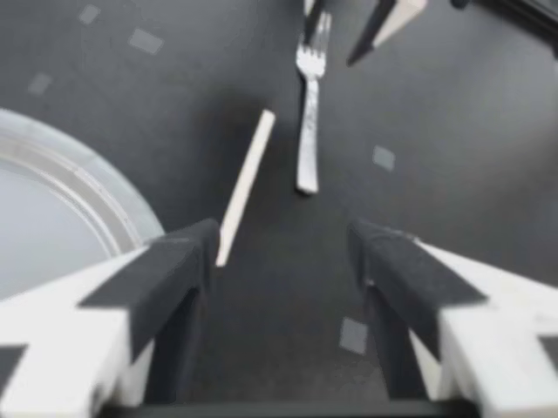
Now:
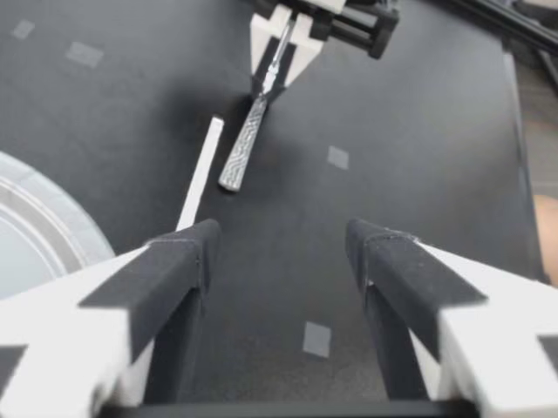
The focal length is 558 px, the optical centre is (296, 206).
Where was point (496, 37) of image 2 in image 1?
[547, 43]
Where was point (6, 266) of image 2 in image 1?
[66, 244]
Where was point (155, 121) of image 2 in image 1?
[209, 112]
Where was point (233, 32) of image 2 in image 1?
[287, 27]
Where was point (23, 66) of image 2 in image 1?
[87, 51]
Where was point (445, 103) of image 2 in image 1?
[492, 108]
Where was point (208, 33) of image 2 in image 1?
[264, 26]
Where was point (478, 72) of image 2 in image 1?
[528, 78]
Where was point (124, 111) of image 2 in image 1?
[180, 100]
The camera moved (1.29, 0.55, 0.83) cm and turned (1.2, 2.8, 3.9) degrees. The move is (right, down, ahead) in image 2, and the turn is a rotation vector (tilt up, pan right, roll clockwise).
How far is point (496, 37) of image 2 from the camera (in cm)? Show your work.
Match in image 1: (547, 43)
Lens distortion: small
Without the rotation = (547, 43) rotated by (-1.2, -2.8, -3.9) degrees = (503, 43)
Parallax in x = 503 - 496 = 7 px, too small to triangulate
Depth ≈ 68.7 cm
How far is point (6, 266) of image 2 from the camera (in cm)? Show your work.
Match in image 1: (66, 244)
Lens distortion: small
Without the rotation = (66, 244) rotated by (-1.2, -2.8, -3.9) degrees = (37, 274)
Parallax in x = 37 - 6 = 31 px
Pixels from centre = 37 - 296 = -259 px
Depth = (focal length × move right - pixels from centre × move ahead) / parallax = (558 × 1.29 - (-259) × 0.83) / 31 = (719.82 - (-214.97)) / 31 = 934.79 / 31 = 30.2 cm
